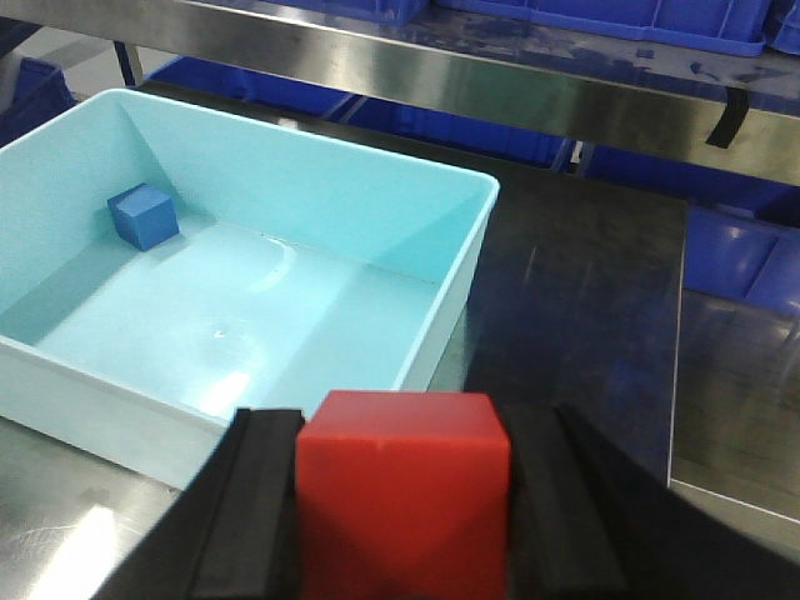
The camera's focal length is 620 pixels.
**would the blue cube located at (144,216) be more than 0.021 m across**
Yes.

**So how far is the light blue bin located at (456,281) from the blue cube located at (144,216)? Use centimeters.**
They're about 26.3 cm apart.

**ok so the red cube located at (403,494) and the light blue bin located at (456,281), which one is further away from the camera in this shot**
Probably the light blue bin.

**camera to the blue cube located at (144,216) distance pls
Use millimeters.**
It's about 477 mm away.

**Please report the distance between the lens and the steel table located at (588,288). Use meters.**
0.485 m, roughly.

